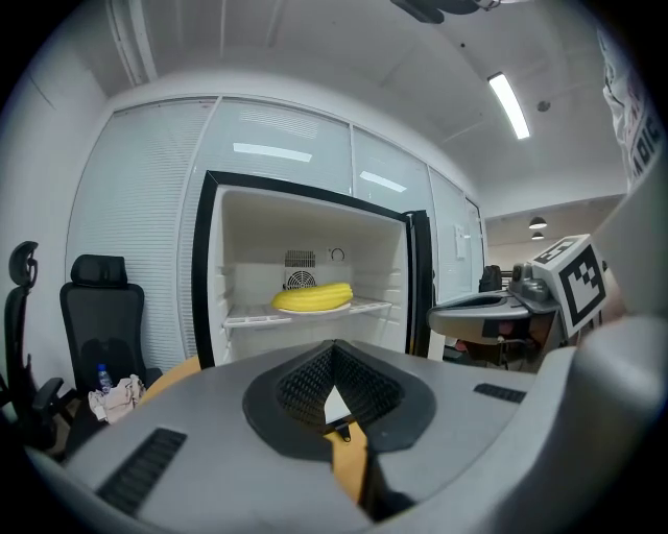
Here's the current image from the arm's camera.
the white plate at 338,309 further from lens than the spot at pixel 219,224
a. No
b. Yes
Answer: b
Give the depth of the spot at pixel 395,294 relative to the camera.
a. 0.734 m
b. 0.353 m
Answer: b
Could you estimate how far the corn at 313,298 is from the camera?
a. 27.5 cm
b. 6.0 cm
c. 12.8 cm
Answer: a
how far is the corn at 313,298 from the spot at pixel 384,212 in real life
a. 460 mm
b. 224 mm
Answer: b
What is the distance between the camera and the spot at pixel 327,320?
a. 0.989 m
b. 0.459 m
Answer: b
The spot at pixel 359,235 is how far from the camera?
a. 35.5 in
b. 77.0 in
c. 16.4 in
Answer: c
